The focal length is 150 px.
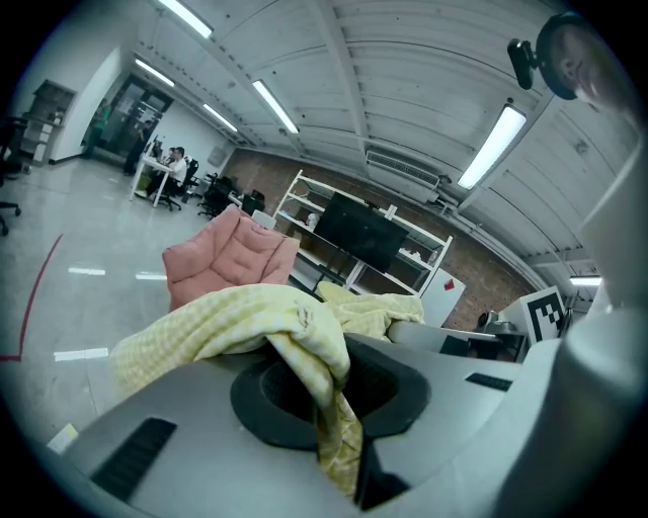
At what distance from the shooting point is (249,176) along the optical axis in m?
4.35

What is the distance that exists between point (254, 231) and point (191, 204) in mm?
4160

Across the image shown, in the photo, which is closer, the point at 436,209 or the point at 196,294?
the point at 196,294

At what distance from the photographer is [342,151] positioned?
116.83 inches

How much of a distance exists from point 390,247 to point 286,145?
4.25 metres

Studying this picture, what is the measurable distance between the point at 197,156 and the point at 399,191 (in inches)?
239.55

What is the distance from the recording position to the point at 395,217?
85.79 inches

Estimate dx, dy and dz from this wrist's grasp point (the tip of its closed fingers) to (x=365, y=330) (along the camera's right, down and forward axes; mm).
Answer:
(32, 18, 28)

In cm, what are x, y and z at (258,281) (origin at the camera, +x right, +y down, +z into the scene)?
(-45.6, 16.9, 100.6)

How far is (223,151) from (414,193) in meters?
6.23

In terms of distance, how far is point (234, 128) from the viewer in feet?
10.65

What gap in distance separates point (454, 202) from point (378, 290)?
2066mm

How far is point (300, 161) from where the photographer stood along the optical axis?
146.97 inches

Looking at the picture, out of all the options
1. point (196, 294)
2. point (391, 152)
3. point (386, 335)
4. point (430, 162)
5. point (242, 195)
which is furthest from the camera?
point (242, 195)

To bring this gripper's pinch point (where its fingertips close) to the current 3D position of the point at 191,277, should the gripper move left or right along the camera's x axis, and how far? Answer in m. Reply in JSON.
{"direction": "left", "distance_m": 0.714}

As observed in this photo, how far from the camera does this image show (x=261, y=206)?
261.0 centimetres

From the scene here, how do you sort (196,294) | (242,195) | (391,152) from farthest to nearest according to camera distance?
(242,195) > (391,152) > (196,294)

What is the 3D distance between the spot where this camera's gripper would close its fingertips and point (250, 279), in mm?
1020

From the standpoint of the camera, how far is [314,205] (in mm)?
2695

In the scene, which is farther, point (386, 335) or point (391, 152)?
point (391, 152)

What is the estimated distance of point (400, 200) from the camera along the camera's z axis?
2769 mm

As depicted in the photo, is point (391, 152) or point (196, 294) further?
point (391, 152)

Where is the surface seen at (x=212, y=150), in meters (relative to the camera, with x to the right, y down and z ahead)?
(-3.895, -3.738, 3.930)

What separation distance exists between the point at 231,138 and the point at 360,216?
5455 millimetres

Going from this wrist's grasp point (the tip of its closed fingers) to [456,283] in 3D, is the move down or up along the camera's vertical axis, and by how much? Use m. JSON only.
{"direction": "down", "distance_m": 0.326}

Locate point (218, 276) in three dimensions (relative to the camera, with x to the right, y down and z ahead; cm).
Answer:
(-69.0, 12.5, 87.4)

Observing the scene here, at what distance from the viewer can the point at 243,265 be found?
1.02 meters
